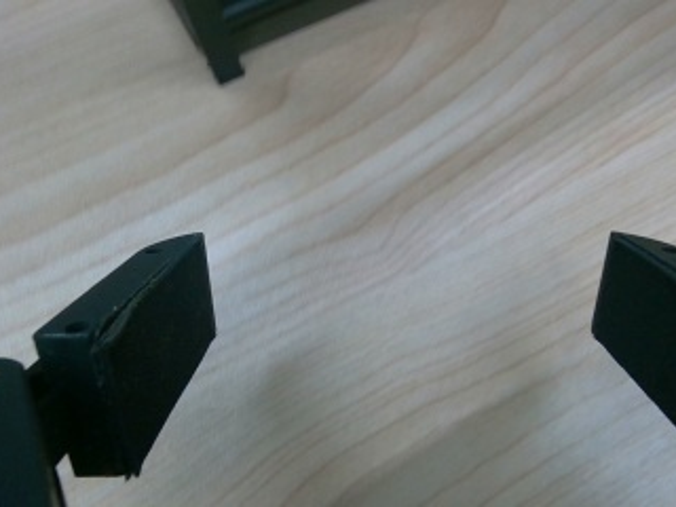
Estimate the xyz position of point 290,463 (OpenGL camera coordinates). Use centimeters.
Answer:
(-1.0, -4.7, -10.3)

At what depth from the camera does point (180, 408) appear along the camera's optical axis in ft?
0.359

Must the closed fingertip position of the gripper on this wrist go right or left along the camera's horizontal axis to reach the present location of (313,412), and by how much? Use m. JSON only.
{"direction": "left", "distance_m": 0.023}

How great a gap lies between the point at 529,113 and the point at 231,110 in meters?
0.094

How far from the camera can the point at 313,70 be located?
154mm

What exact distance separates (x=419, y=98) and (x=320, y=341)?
8.4 cm

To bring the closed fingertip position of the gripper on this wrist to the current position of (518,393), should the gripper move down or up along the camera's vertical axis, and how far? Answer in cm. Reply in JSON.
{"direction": "down", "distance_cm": 2.5}

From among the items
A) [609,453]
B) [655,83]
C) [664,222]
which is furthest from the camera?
[655,83]

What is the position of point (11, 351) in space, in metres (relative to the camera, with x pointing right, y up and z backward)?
(-0.081, -0.024, -0.119)

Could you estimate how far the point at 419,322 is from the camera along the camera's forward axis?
114 millimetres

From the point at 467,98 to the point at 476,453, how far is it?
0.105m

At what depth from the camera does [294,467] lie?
0.335 ft

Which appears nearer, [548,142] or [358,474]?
[358,474]

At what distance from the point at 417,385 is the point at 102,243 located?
93 millimetres

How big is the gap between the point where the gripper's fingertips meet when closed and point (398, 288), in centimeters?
0.6

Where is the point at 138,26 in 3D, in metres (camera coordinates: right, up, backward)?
(-0.071, 0.082, -0.169)

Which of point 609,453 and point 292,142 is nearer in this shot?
point 609,453

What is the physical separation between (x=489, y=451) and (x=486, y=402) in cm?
1.1

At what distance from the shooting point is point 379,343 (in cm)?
11.3

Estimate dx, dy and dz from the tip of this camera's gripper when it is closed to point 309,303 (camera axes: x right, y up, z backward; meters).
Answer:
(-0.024, -0.005, -0.006)

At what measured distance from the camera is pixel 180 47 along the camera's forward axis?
163 mm

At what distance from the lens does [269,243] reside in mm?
127

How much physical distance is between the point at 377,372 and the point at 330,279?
0.027 metres

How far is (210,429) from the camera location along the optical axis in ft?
0.351

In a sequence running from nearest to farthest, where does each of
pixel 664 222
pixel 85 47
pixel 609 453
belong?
pixel 609 453 < pixel 664 222 < pixel 85 47

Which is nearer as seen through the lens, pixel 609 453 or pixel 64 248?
pixel 609 453

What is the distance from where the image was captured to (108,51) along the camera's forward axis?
0.539 feet
